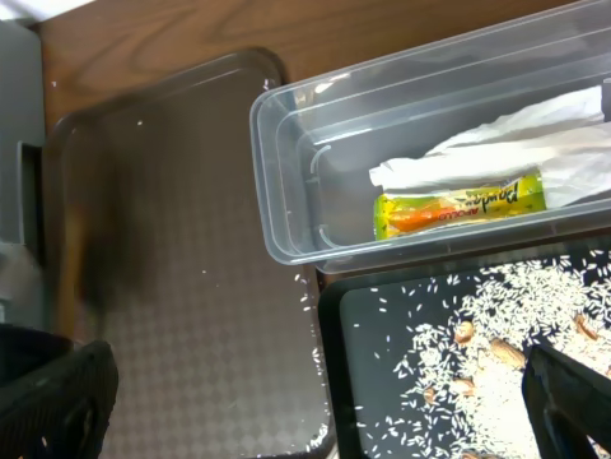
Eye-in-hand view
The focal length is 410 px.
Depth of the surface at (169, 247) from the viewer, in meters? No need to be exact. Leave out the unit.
0.43
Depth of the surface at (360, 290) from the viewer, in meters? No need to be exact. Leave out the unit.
0.37
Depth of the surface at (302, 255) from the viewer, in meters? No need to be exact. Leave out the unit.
0.29
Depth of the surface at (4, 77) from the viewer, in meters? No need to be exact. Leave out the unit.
0.47
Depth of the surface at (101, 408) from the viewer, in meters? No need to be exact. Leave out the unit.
0.09
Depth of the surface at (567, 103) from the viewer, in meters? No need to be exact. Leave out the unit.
0.33
